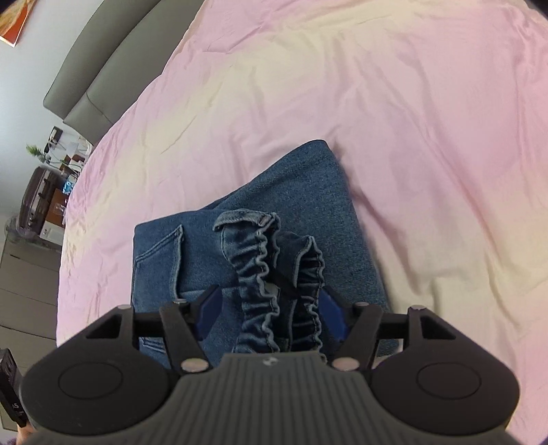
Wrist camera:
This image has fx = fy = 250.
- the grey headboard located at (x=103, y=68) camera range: 819 mm
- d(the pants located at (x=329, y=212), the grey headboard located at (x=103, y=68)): 1257 mm
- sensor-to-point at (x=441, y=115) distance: 205 mm
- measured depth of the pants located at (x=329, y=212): 249 mm
